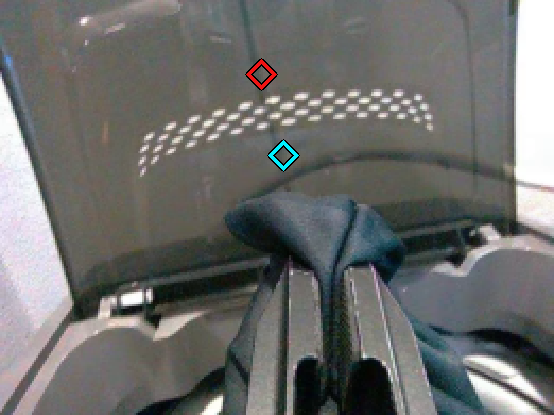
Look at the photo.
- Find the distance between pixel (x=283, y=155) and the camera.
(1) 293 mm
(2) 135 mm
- (1) 293 mm
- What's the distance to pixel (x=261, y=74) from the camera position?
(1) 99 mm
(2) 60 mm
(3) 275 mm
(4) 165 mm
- (3) 275 mm
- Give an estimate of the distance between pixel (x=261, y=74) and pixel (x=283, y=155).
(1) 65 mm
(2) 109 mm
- (1) 65 mm
